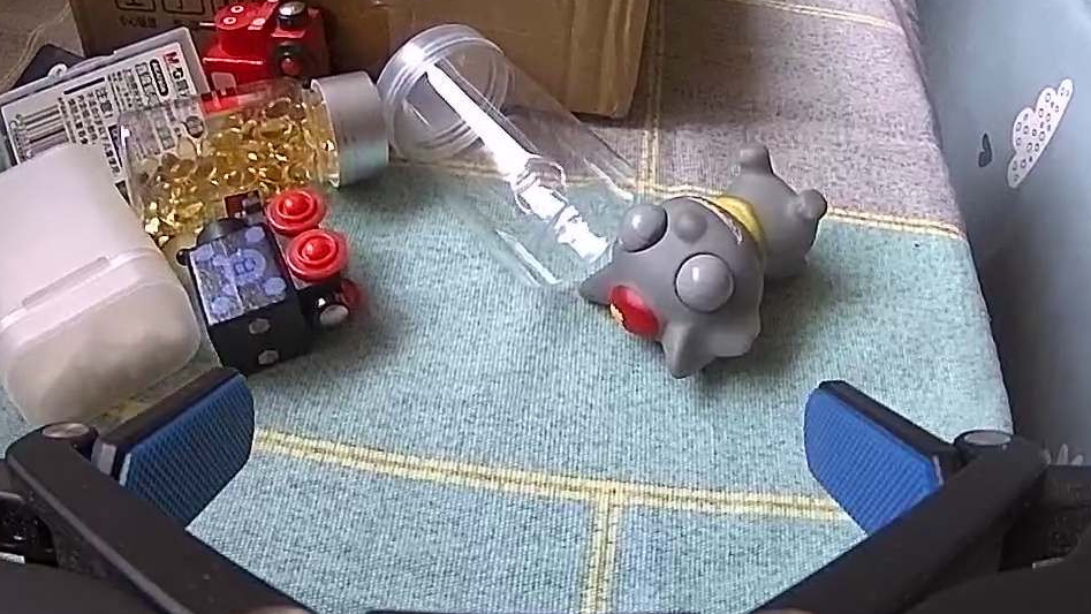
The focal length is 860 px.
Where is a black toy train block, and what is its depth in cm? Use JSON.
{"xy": [270, 279], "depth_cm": 24.7}
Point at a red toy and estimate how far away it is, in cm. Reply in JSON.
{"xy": [275, 35], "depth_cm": 30.6}
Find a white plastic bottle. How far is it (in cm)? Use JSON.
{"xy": [84, 316], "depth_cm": 21.7}
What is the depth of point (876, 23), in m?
0.429
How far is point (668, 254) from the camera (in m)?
0.258
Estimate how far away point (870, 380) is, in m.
0.266
